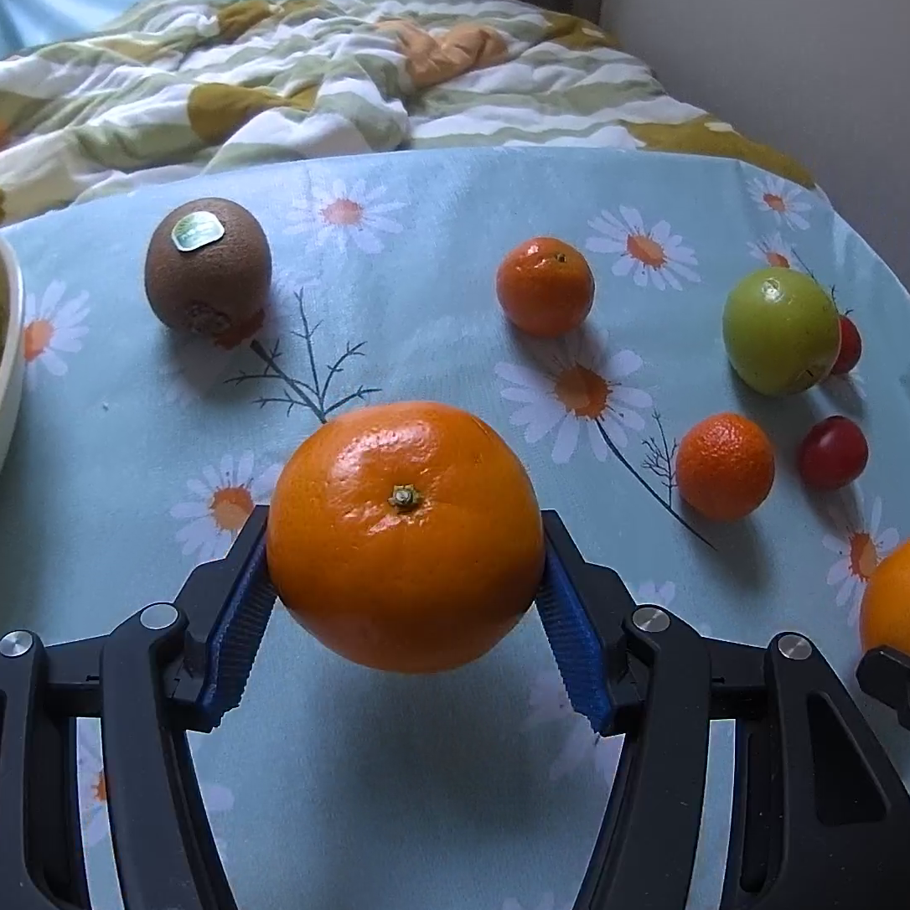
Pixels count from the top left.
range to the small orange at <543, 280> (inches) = 7
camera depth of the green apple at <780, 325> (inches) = 6
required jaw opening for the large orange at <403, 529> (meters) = 0.05
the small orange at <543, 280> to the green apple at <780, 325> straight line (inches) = 4
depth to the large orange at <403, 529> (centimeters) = 8
